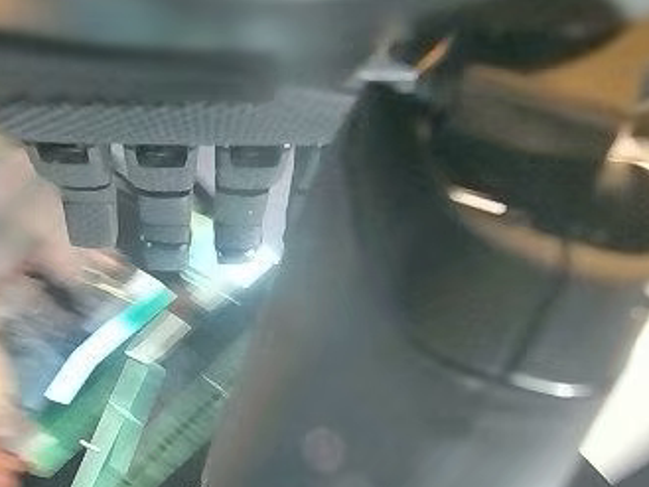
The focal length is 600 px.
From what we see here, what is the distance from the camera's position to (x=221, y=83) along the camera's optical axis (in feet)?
0.207

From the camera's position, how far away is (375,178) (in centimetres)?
6.4

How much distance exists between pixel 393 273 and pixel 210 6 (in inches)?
1.18

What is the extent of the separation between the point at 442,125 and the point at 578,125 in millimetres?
12

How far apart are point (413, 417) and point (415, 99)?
0.106 ft

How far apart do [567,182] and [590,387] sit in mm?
20

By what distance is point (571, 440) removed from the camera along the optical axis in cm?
6.5

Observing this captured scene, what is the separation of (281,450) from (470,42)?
0.048m

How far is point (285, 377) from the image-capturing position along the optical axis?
0.231 ft

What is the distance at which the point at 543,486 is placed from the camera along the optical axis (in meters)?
0.068

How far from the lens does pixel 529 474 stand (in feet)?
0.217

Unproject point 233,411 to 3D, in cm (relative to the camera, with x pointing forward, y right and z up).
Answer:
(8.0, -1.3, -2.3)

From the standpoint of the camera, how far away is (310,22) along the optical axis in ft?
0.187

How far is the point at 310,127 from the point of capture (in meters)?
0.076

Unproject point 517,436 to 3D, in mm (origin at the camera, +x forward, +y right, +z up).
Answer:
(63, 19, -20)

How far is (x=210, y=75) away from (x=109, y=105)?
14 millimetres

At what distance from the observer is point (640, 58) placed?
2.39 inches

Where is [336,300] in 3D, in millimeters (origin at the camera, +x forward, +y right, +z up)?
(66, 1, -6)
